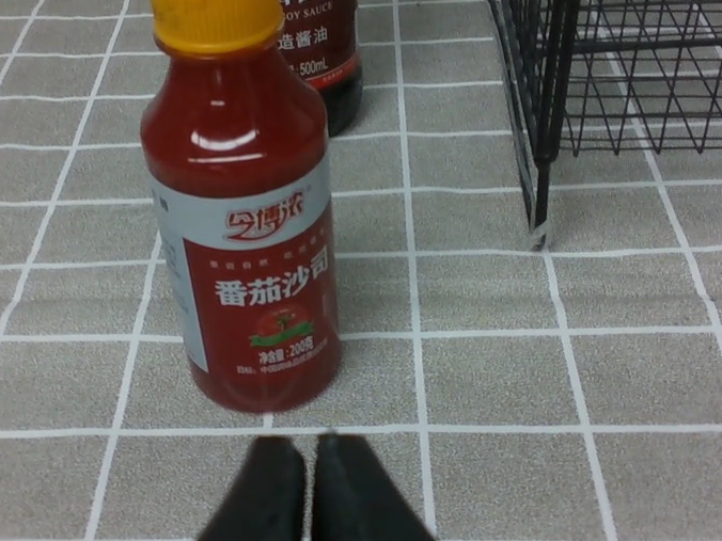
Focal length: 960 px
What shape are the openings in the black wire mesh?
Small rectangles
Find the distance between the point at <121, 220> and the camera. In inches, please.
15.4 in
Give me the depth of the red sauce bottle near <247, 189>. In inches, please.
9.9 in
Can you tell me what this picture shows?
A red bottle with a yellow cap stands on a gray surface with a white grid, with a dark bottle behind it, a black wire rack at the upper right and dark gripper tips at the bottom.
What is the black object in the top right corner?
A wire mesh rack or basket
